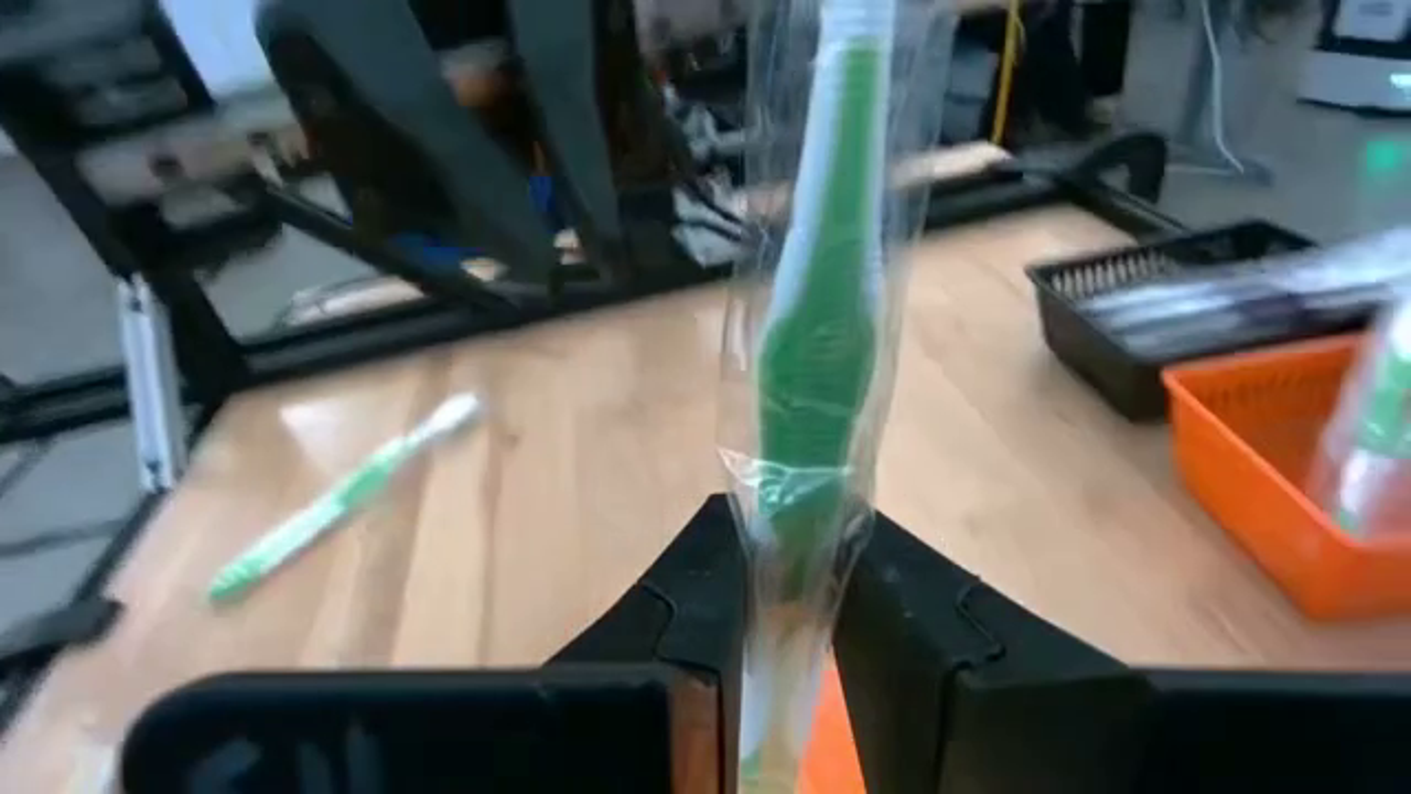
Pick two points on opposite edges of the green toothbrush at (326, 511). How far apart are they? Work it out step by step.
Real span ~ 19.1 cm
Edge pixels: (213, 599), (475, 397)
Span in the image = sqrt((475 - 213)**2 + (599 - 397)**2) = 331 px
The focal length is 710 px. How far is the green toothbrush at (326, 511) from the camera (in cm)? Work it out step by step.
Distance = focal length * real span / span in the image = 710 * 19.1 / 331 = 41.0 cm
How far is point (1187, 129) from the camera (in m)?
2.64
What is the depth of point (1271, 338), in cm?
34.8
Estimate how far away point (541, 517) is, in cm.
39.7
